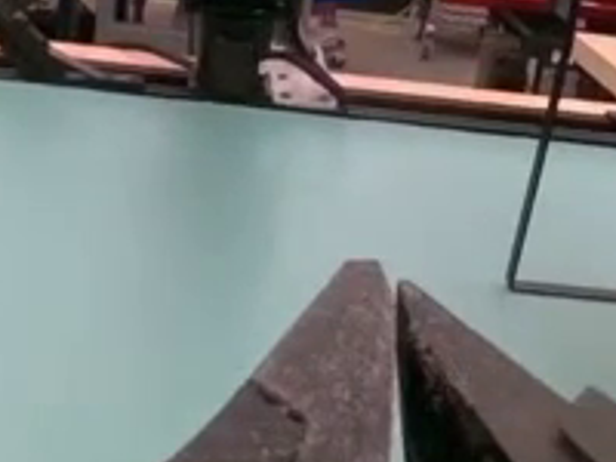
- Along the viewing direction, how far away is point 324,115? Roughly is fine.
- About 79 centimeters.
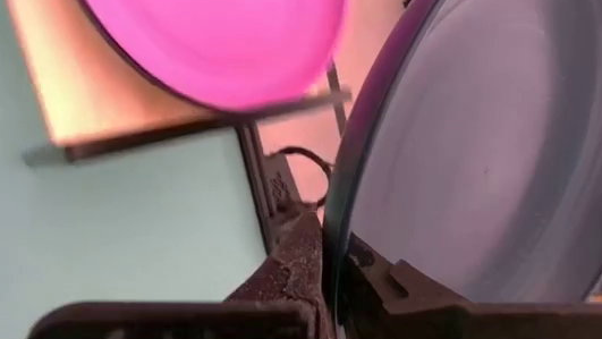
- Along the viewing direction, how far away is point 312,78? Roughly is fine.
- About 27 centimeters.
